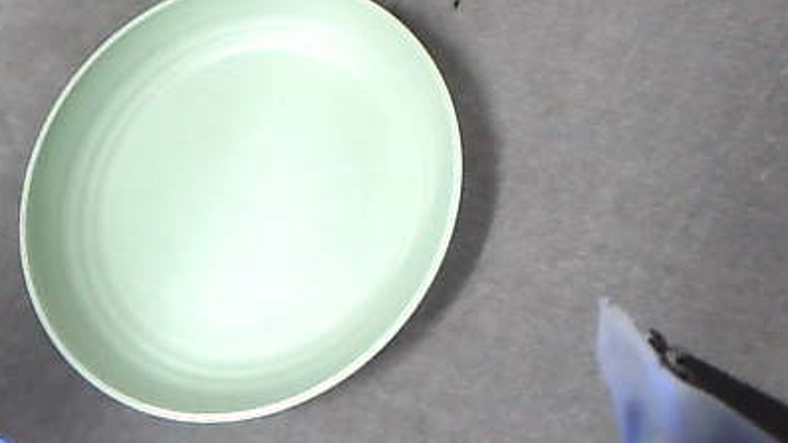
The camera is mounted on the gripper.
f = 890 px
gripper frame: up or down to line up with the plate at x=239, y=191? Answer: Down.
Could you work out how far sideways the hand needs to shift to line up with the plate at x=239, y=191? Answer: Left by 1.1 inches.
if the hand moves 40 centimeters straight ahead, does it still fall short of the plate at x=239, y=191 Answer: No.
